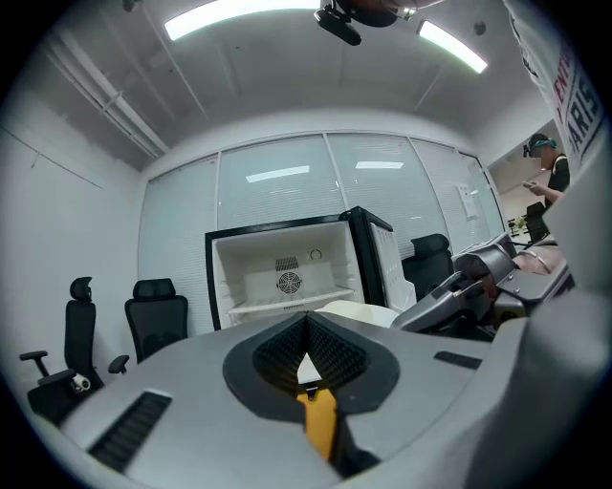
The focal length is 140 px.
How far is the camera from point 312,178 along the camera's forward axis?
1173 millimetres

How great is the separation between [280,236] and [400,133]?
81.19 inches

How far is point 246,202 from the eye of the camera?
3.638ft

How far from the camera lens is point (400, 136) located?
1343 millimetres

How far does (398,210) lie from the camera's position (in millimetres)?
1143

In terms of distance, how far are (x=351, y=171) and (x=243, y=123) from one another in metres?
1.35

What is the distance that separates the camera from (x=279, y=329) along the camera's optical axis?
0.08m

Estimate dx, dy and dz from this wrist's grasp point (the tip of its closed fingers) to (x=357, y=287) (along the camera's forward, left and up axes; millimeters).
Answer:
(251, -127, -64)

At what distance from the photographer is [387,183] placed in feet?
3.91

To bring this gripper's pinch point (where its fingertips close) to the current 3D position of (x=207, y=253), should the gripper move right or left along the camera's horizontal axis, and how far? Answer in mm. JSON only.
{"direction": "left", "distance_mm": 263}

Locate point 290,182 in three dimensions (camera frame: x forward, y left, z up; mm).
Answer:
(1157, 135, 506)

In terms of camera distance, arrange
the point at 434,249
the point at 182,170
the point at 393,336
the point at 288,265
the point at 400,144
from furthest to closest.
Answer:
the point at 400,144 → the point at 182,170 → the point at 434,249 → the point at 288,265 → the point at 393,336

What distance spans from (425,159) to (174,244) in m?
2.79

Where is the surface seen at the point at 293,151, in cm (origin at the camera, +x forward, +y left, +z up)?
(123.4, 12.6, 87.1)

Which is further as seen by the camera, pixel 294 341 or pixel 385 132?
pixel 385 132

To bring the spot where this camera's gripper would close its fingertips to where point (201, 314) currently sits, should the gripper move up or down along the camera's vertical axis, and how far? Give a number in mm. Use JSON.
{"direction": "down", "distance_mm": 511}

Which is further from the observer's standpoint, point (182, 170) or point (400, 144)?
point (400, 144)

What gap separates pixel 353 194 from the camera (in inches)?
45.32

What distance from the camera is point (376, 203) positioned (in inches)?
45.03

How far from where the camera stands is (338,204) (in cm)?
112.7

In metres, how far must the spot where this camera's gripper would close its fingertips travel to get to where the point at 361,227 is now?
0.29

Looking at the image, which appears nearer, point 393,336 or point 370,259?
point 393,336

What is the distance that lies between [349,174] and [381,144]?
0.64 meters

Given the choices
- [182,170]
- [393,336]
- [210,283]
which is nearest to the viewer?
[393,336]

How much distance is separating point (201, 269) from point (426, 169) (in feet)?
8.10

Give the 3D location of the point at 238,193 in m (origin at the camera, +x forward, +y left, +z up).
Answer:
(1.125, 0.576, 0.421)

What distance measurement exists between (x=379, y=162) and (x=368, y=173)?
0.692ft
